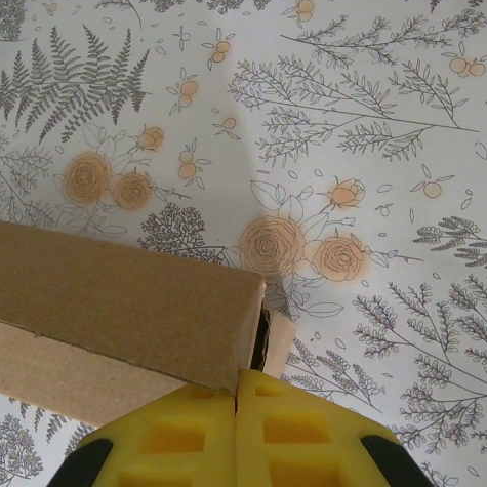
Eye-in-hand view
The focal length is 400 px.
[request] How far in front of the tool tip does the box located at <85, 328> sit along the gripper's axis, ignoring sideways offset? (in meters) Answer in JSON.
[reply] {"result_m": 0.009}
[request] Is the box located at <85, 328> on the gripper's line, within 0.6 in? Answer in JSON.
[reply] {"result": false}
